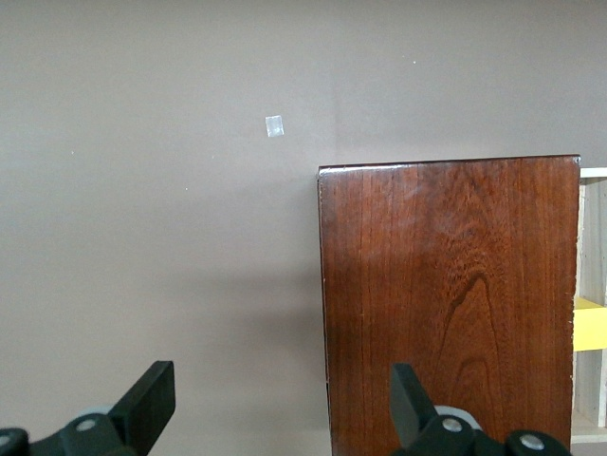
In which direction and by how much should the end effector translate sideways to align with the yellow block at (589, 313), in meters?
Roughly 0.331 m to the right for the yellow block at (589, 313).
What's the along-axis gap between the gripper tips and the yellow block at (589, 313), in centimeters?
Close to 24.6 cm.
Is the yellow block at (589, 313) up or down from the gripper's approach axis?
To aim directly at the yellow block at (589, 313), the end effector must shift, in its own frame, down.
